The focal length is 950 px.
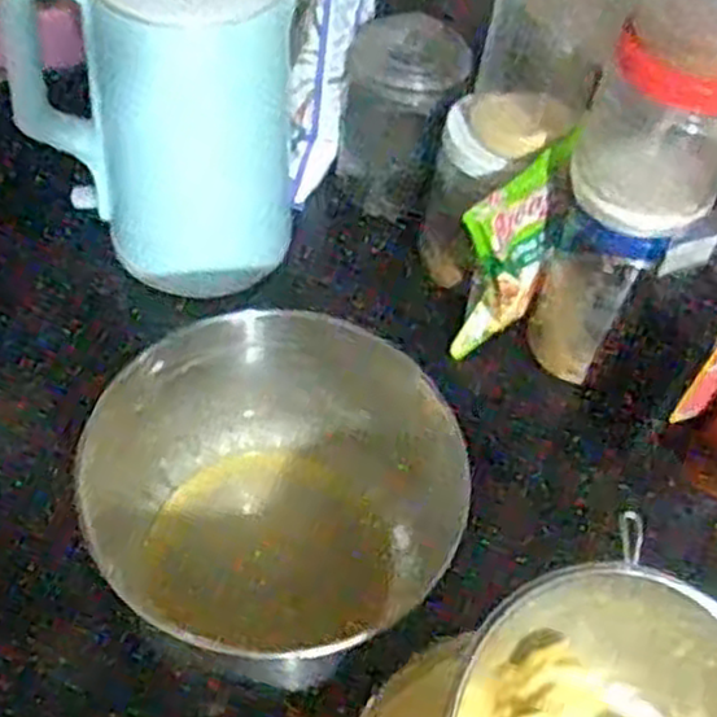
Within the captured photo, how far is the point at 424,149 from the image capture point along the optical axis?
0.763 m

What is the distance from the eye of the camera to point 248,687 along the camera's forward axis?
62.6 cm

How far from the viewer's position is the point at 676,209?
619 millimetres

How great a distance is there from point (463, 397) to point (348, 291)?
0.437 feet

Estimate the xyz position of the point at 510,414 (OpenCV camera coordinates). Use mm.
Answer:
(119, 44, 745)

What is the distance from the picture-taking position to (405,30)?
29.24 inches

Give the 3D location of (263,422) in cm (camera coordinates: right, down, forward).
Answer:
(-6.7, 4.5, 67.2)

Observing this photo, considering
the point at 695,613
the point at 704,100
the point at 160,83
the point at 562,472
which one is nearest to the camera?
the point at 695,613

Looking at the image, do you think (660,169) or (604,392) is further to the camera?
(604,392)

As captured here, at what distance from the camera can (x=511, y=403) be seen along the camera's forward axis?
0.746 m

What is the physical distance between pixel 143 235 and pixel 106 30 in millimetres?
167

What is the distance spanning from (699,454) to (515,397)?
0.143m

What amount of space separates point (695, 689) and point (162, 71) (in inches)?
19.38

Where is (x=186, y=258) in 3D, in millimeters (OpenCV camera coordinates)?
(-137, -79, 750)

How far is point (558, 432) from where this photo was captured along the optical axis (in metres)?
0.726

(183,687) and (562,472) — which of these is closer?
(183,687)

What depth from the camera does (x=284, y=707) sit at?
24.23 inches

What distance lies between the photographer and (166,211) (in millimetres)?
718

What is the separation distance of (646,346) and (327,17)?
1.150 ft

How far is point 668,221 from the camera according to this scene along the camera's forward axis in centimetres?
62.5

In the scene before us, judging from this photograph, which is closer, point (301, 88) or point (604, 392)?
point (604, 392)

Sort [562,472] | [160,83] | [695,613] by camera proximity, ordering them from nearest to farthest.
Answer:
[695,613]
[160,83]
[562,472]

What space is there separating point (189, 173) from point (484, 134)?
8.59 inches
